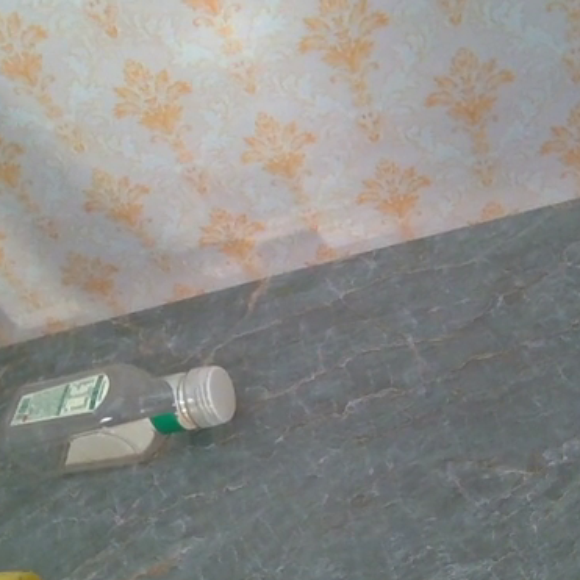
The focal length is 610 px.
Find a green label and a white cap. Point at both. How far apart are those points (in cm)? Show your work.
Green label: at (80, 397), depth ≈ 41.2 cm
White cap: at (205, 390), depth ≈ 39.8 cm
Difference across the image ≈ 8.8 cm
Depth difference = 41.2 − 39.8 = 1.4 cm
Straight-line distance = √(difference across the image² + depth difference²) = √(8.8² + 1.4²) = 8.9 cm
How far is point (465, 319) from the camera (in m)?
0.42
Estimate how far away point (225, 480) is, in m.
0.40
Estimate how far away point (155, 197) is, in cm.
48.9
